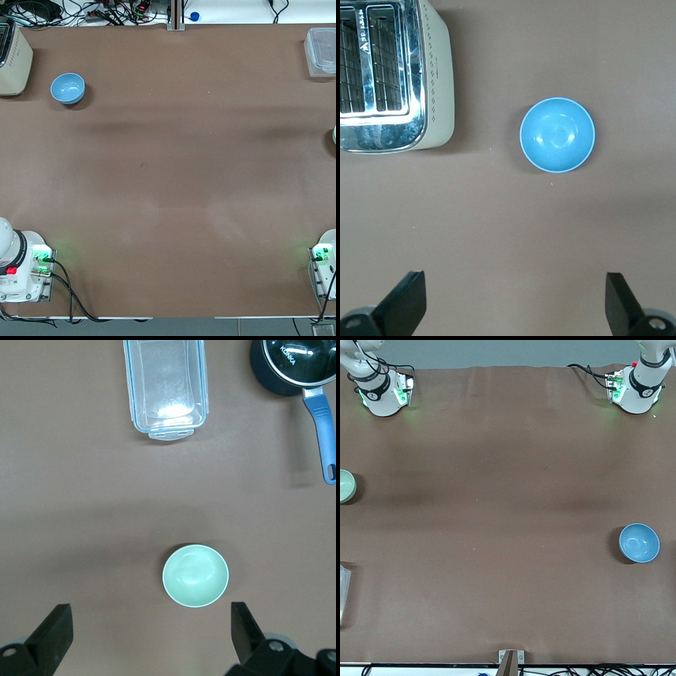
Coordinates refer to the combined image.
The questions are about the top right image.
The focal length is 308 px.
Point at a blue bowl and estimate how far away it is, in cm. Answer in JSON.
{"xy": [556, 133], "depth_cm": 59.4}
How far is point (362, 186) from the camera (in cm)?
61.9
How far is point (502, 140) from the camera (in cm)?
61.2
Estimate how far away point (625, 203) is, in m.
0.626
